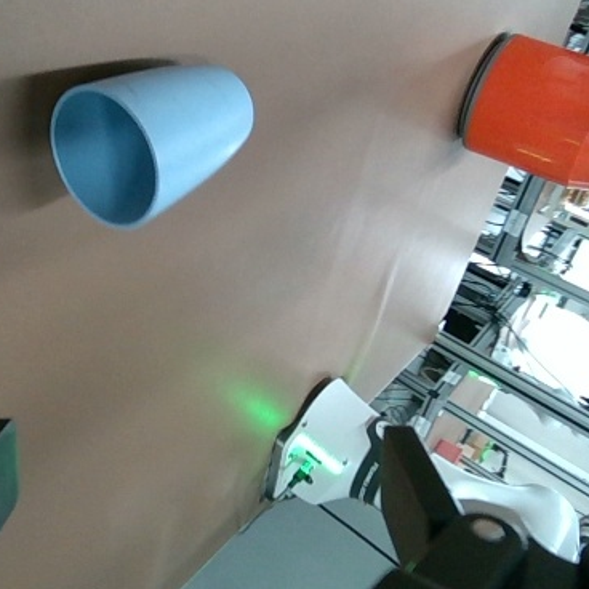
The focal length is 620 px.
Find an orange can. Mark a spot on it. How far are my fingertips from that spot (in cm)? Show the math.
Where the fingertips would meet: pixel (199, 459), depth ~ 16.4 cm
Orange can: pixel (551, 112), depth ~ 80.8 cm
Ahead = object depth - fingertip depth = 80.8 - 16.4 = 64.4 cm
Right of the fingertips ~ 42.0 cm
Down from the fingertips ~ -20.9 cm
Total distance = sqrt(ahead**2 + right**2 + down**2) = sqrt(64.4**2 + 42.0**2 + (-20.9)**2) = 79.7 cm
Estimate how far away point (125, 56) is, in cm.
35.4
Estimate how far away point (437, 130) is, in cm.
85.2
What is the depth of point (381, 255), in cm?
89.4
